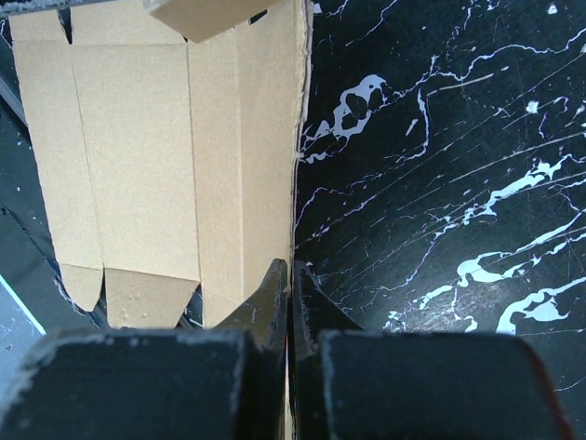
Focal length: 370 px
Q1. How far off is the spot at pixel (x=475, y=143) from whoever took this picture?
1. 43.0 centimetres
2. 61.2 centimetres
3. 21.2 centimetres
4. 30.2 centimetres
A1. 3

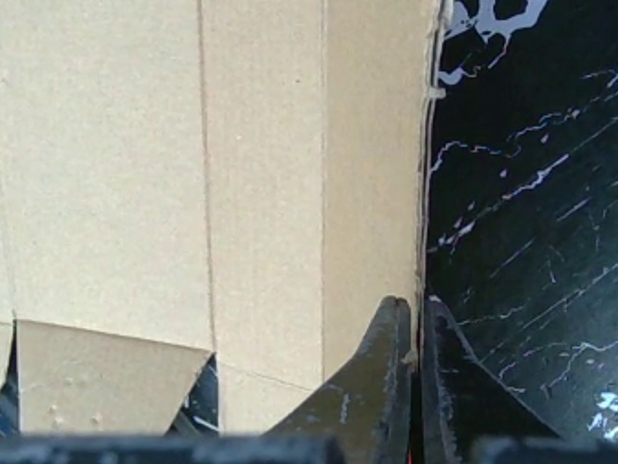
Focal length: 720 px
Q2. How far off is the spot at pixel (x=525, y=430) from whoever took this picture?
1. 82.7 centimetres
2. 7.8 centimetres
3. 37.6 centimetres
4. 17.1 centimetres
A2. 2

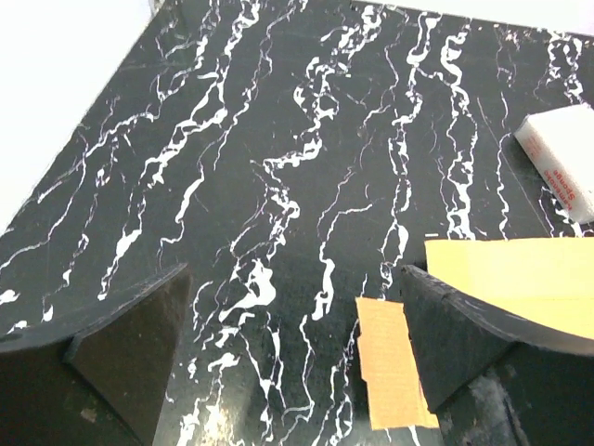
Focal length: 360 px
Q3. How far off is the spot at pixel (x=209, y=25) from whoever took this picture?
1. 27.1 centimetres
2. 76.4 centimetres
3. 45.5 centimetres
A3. 3

